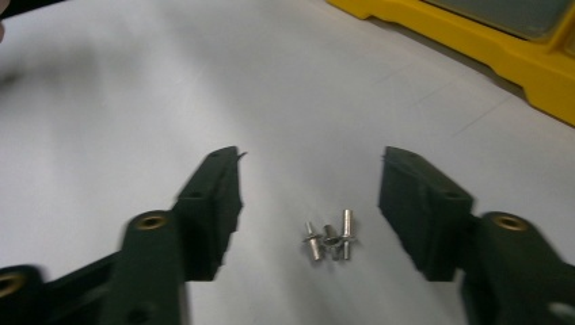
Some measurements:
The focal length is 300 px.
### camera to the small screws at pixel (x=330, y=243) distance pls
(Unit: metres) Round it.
~0.13 metres

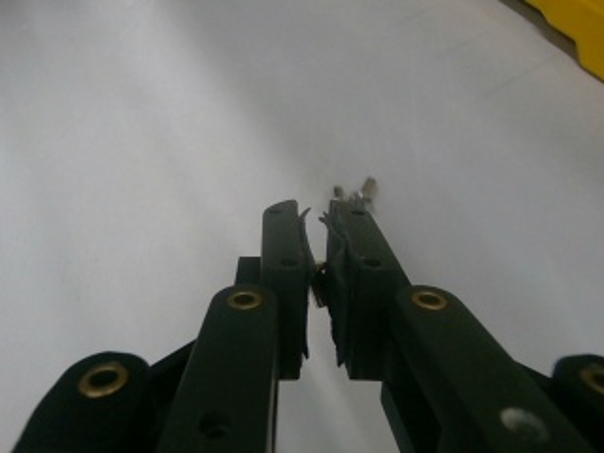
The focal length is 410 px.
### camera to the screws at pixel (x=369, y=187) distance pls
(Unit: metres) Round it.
~0.16 metres

